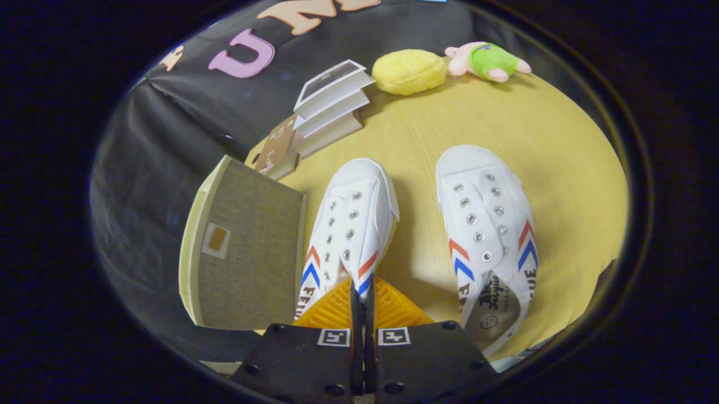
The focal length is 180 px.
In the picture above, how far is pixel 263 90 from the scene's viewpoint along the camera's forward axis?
568 millimetres

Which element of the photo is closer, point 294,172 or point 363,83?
point 363,83

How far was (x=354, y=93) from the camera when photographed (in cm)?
28.3

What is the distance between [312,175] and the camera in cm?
36.6

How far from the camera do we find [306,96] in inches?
12.26

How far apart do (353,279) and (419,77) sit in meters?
0.38

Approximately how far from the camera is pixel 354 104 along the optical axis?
1.007ft

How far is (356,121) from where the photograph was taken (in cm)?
32.9

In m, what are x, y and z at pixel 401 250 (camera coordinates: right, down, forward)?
(0.046, 0.058, 0.216)

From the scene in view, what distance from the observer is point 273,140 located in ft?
1.62

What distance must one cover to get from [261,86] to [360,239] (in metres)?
0.90

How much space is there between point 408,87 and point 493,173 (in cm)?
27.5

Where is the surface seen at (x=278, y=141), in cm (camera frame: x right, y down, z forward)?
(-25.0, -22.9, 46.6)

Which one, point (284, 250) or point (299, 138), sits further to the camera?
point (299, 138)

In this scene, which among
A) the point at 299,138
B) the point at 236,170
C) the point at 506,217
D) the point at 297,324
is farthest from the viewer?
the point at 299,138

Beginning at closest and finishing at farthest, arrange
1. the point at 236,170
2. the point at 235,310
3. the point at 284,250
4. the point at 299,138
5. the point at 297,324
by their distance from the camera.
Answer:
1. the point at 297,324
2. the point at 235,310
3. the point at 236,170
4. the point at 284,250
5. the point at 299,138

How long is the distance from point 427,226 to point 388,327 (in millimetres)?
155

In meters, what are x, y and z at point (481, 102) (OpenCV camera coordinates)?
(0.210, -0.217, 0.222)

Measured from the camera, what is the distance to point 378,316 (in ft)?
0.29

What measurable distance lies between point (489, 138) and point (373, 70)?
0.923ft

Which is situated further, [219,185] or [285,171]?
[285,171]

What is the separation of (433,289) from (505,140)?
24.9 centimetres

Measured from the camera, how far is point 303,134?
1.178 ft
